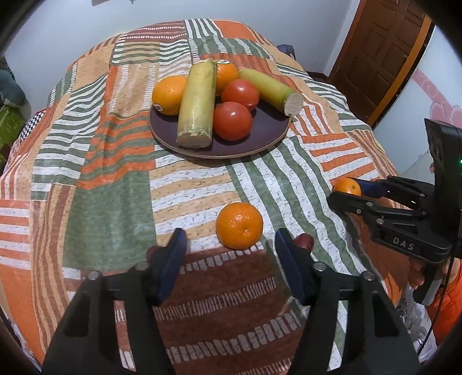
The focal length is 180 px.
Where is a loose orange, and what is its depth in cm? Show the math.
Position in the image: (239, 226)
Endpoints: (215, 226), (263, 226)
Size in the image = 263 - 215 = 48 px
Real size ≈ 3.6 cm
Depth = focal length · real size / size in the image = 180 · 3.6 / 48 = 13.5 cm
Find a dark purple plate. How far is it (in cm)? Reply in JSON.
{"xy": [268, 136], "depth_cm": 20.4}
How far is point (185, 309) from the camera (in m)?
0.11
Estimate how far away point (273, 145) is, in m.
0.20
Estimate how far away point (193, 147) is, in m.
0.18
